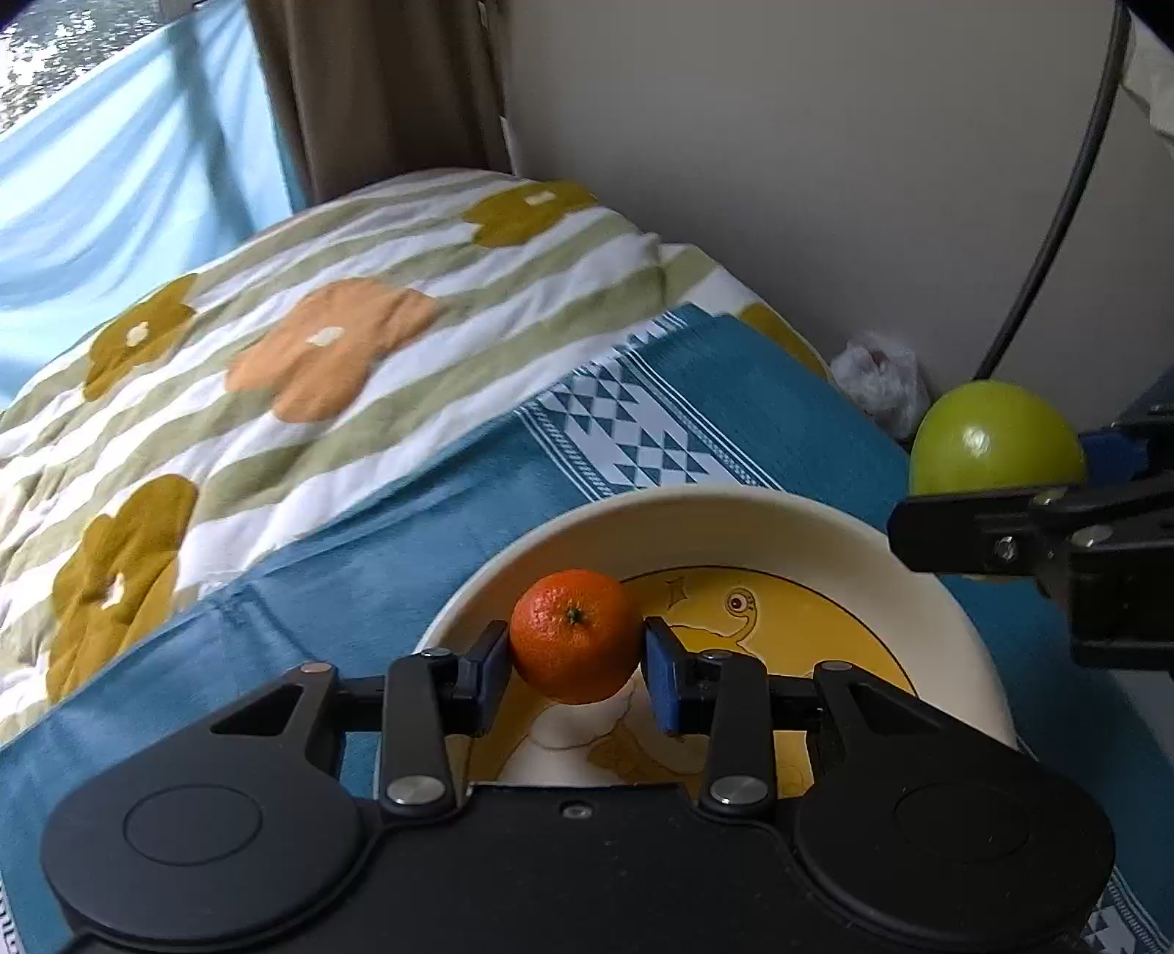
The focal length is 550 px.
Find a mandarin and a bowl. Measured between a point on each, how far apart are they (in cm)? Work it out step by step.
Mandarin: at (573, 635), depth ≈ 12.2 cm
Bowl: at (734, 507), depth ≈ 19.0 cm
Gap across the image ≈ 6.4 cm
Depth gap = 19.0 − 12.2 = 6.8 cm
Total distance = √(gap across the image² + depth gap²) = √(6.4² + 6.8²) = 9.3 cm
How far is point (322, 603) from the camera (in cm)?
20.7
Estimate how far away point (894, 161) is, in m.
0.507
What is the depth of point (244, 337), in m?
0.655
